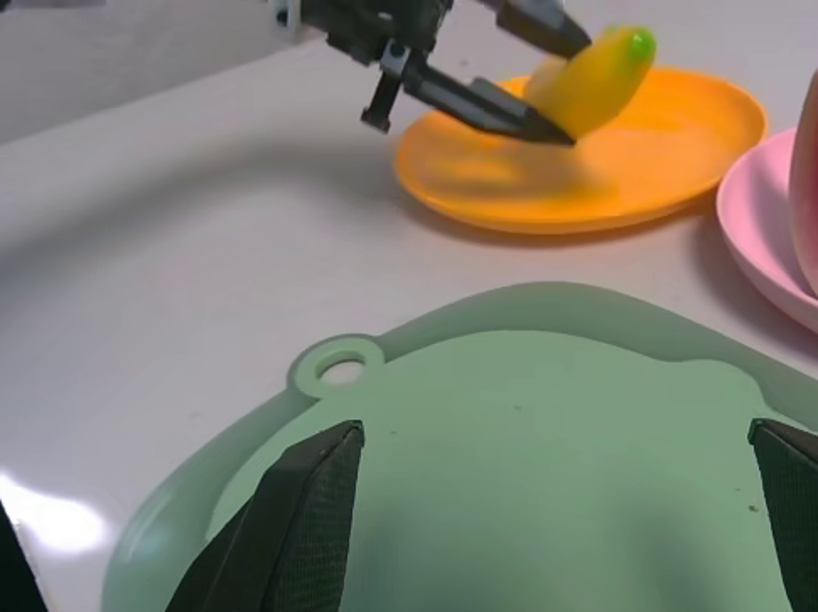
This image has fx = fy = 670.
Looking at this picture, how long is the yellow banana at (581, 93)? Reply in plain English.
5.7 centimetres or so.

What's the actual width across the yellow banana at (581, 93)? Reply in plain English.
It measures about 3.2 centimetres.

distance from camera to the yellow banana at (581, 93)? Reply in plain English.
29.6 centimetres.

